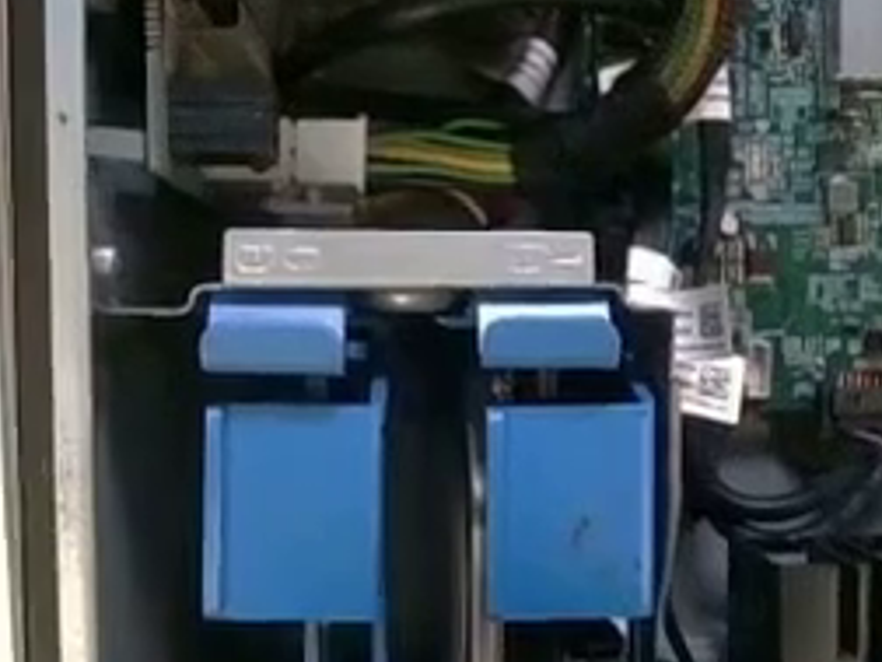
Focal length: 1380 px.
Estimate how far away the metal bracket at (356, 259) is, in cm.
16.7
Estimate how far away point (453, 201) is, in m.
0.240
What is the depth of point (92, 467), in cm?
15.2
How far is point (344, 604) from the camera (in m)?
0.168
